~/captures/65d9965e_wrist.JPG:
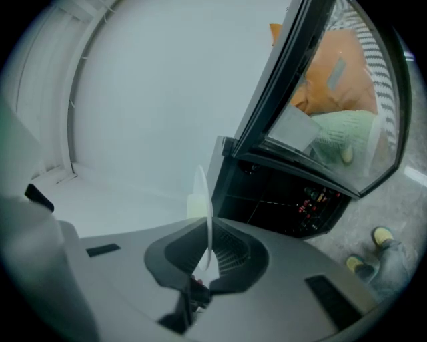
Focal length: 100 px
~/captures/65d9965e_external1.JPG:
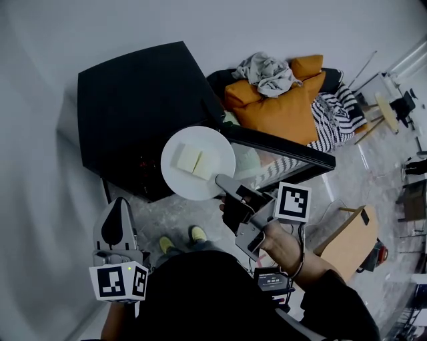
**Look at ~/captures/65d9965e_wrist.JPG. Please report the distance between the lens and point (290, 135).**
5.8 inches

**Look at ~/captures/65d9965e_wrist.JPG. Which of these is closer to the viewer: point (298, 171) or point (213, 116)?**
point (298, 171)

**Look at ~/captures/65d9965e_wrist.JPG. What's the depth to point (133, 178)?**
29.4 inches

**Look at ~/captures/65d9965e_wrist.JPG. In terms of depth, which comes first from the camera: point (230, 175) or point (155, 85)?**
point (230, 175)

